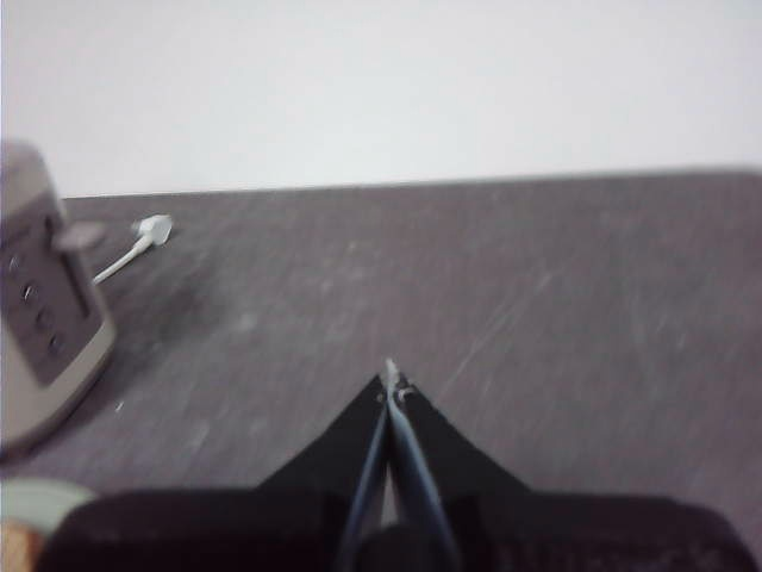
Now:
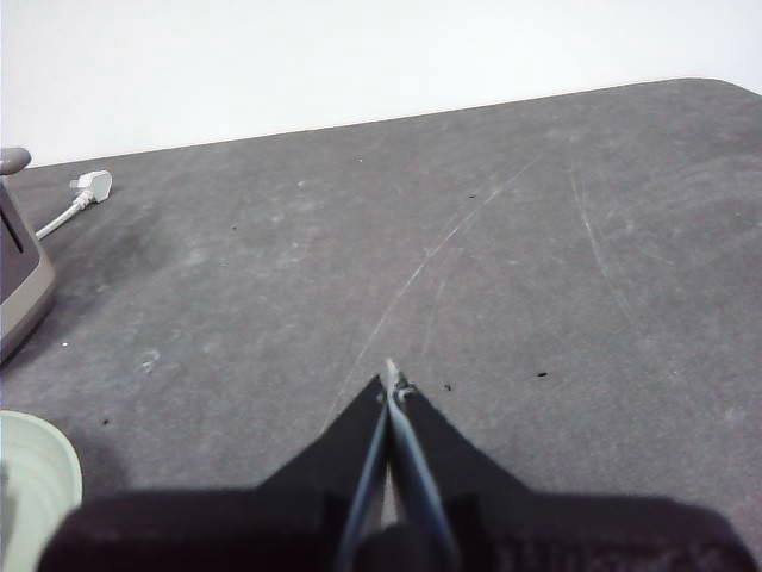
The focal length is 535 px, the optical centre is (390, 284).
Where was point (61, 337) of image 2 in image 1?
[116, 398]
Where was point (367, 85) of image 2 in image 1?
[422, 147]
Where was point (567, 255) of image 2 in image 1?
[615, 366]
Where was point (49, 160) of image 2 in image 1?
[113, 190]
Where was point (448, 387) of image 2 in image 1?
hidden
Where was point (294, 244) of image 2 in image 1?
[342, 318]
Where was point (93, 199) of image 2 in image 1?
[152, 243]
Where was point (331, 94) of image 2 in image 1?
[387, 153]
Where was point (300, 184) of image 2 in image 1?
[351, 247]
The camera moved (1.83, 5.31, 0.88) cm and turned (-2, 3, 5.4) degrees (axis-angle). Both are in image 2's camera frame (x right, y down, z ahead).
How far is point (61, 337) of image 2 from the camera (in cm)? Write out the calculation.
Same point in image 1: (116, 398)
Lens distortion: small
With the camera's turn undone = (116, 398) rotated by (2, -3, -5.4) degrees = (93, 409)
Disparity in y = 409 - 337 = 72 px
Pixels from centre = 409 - 284 = 125 px
Depth = (focal length × move down - pixels from centre × move ahead) / disparity = (535 × 5.31 - 125 × 0.88) / 72 = (2840.85 - 110) / 72 = 2730.85 / 72 = 37.9 cm
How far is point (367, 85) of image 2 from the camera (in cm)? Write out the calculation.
Same point in image 1: (422, 147)
Lens distortion: small
With the camera's turn undone = (422, 147) rotated by (2, -3, -5.4) degrees = (380, 126)
Disparity in y = 126 - 85 = 41 px
Pixels from centre = 126 - 284 = -158 px
Depth = (focal length × move down - pixels from centre × move ahead) / disparity = (535 × 5.31 - (-158) × 0.88) / 41 = (2840.85 - (-139.04)) / 41 = 2979.89 / 41 = 72.7 cm
